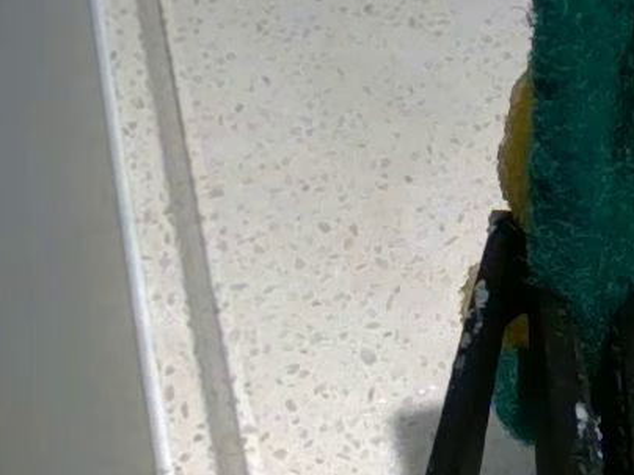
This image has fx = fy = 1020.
What is the depth value of the point at 327,364?

About 35.3 cm from the camera.

How far does the point at 287,445 lie from the point of view of this shot?

About 34.1 cm.

what depth is the point at 429,331 at

Somewhere near 35.2 cm.

Report the depth value at the point at 303,358.

35.5 cm from the camera.

I need to know if the point at 311,129 is closer than 28 cm to the camera.

No.

Distance, the point at 101,353 to the point at 311,129?

About 15.4 cm, straight-line.

How far away does the point at 101,353 sit from the point where this was shot?

The camera is 27.1 cm from the point at 101,353.

Straight-line distance, the point at 303,358 to the point at 429,331?

It's about 4.4 cm.

